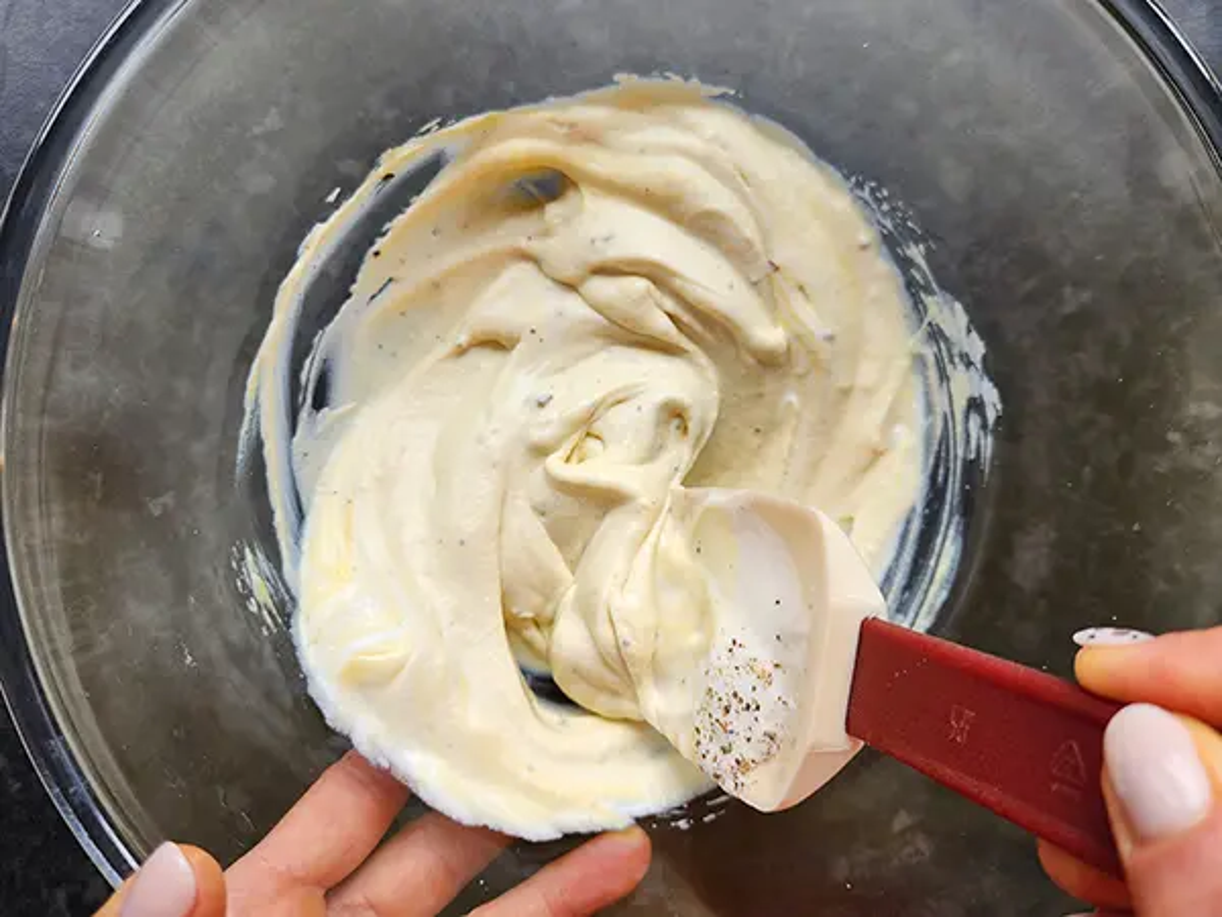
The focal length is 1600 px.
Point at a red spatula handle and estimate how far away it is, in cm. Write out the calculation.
Position in the image: (988, 734)
Edge pixels: (858, 651), (1115, 844)
Size in pixels = sqrt((1115 - 858)^2 + (844 - 651)^2) = 321 px
Physical size: about 6.2 cm
Distance = focal length * physical size / size in pixels = 1600 * 6.2 / 321 = 30.9 cm
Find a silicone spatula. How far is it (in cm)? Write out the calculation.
Position in the image: (876, 685)
Edge pixels: (677, 510), (1108, 828)
Size in pixels = sqrt((1108 - 677)^2 + (828 - 510)^2) = 536 px
Physical size: about 11.9 cm
Distance = focal length * physical size / size in pixels = 1600 * 11.9 / 536 = 35.5 cm
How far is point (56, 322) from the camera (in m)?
0.421
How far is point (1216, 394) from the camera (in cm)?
42.1
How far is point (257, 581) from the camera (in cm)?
45.5
